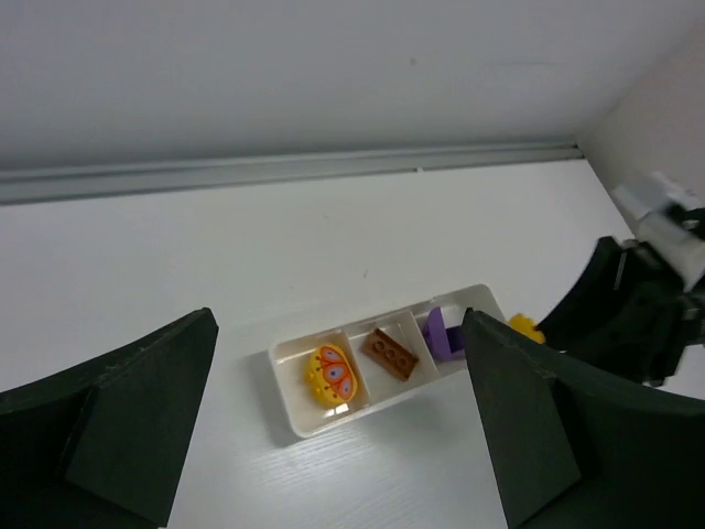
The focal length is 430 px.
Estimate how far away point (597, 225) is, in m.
0.760
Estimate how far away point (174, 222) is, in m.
0.505
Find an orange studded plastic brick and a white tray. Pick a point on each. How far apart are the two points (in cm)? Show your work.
Orange studded plastic brick: at (380, 347), depth ≈ 50.5 cm
White tray: at (380, 390), depth ≈ 48.9 cm
Difference in the image plane ≈ 4.6 cm
Depth difference = 50.5 − 48.9 = 1.6 cm
Distance = √(difference in the image plane² + depth difference²) = √(4.6² + 1.6²) = 4.9 cm
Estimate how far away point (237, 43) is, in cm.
43.1
